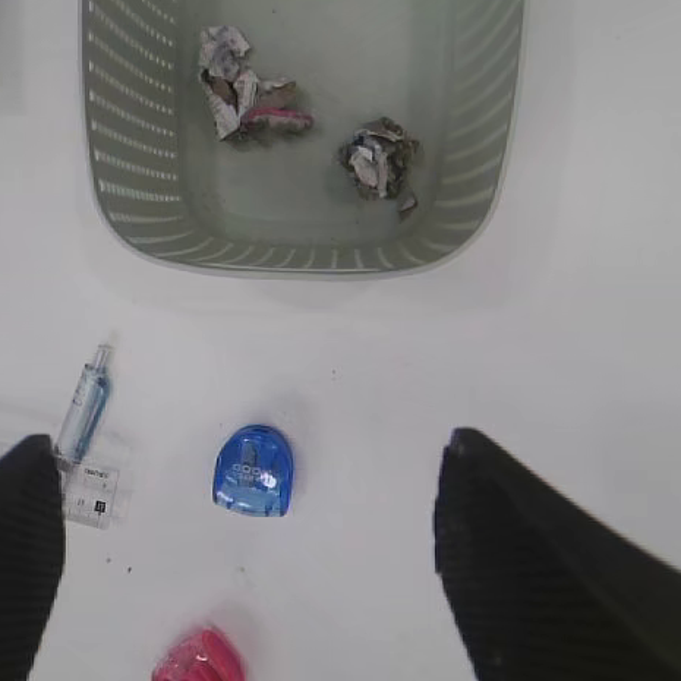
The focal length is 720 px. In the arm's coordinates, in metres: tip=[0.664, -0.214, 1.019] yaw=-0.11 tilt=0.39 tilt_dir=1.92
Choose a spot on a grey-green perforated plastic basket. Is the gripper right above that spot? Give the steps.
Grey-green perforated plastic basket: at (419, 51)
Going straight down, the gripper lands at: (320, 317)
Error right in the image ≈ 0.045 m
Error up in the image ≈ 0.123 m
Image right, in the arm's axes = (cos(yaw), sin(yaw)) = (cos(-0.11), sin(-0.11)) = (0.994, -0.110)
Image up, in the arm's axes = (-sin(yaw), cos(yaw)) = (0.110, 0.994)
Move = error right × image right + error up × image up = 0.045 × (0.994, -0.110) + 0.123 × (0.110, 0.994) = (0.058, 0.117) m
Target = tip + move = (0.664, -0.214) + (0.058, 0.117) = (0.722, -0.097) m
Length of the move = √(0.058² + 0.117²) = 0.131 m
Lined up (within 0.02 m)? 0.131 ≥ 0.02, so no
